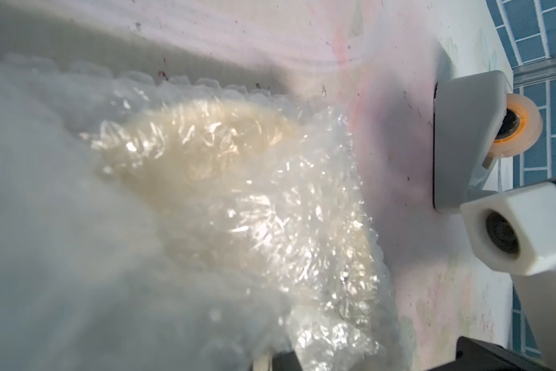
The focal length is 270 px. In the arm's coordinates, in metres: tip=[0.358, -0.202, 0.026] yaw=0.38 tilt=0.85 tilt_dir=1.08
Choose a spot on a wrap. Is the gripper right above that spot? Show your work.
Wrap: at (301, 255)
Spot straight below the gripper: (265, 325)
Gap right in the picture ≈ 0.020 m
Gap up in the picture ≈ 0.019 m
Picture right, in the arm's axes = (cos(yaw), sin(yaw)) = (cos(0.38), sin(0.38)) = (0.929, 0.371)
Picture up, in the arm's axes = (-sin(yaw), cos(yaw)) = (-0.371, 0.929)
Move = gap right × picture right + gap up × picture up = 0.020 × (0.929, 0.371) + 0.019 × (-0.371, 0.929) = (0.012, 0.025) m
Target = tip + move = (0.358, -0.202) + (0.012, 0.025) = (0.370, -0.177) m
Length of the move = √(0.012² + 0.025²) = 0.028 m
Lined up (within 0.02 m)? 0.028 ≥ 0.02, so no
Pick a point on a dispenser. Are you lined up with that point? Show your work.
Dispenser: at (465, 155)
Spot straight below the gripper: (265, 325)
Gap right in the picture ≈ 0.213 m
Gap up in the picture ≈ 0.067 m
Picture right, in the arm's axes = (cos(yaw), sin(yaw)) = (cos(0.38), sin(0.38)) = (0.929, 0.371)
Picture up, in the arm's axes = (-sin(yaw), cos(yaw)) = (-0.371, 0.929)
Move = gap right × picture right + gap up × picture up = 0.213 × (0.929, 0.371) + 0.067 × (-0.371, 0.929) = (0.173, 0.141) m
Target = tip + move = (0.358, -0.202) + (0.173, 0.141) = (0.531, -0.061) m
Length of the move = √(0.173² + 0.141²) = 0.223 m
Lined up (within 0.02 m)? 0.223 ≥ 0.02, so no
